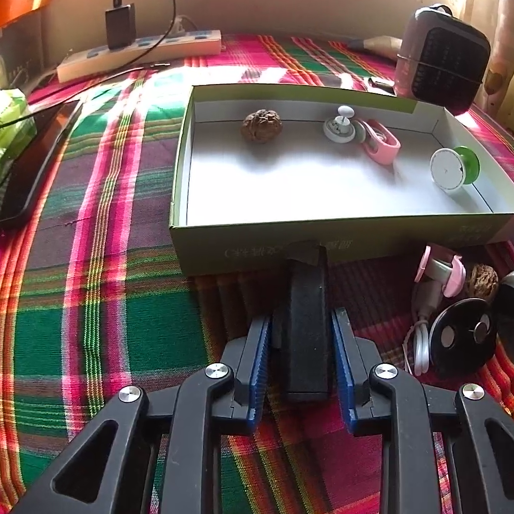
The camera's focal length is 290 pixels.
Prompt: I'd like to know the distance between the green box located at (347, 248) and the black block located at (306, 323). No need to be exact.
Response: 5 centimeters

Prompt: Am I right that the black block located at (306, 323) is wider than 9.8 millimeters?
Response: Yes

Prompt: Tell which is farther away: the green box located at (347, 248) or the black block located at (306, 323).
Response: The green box

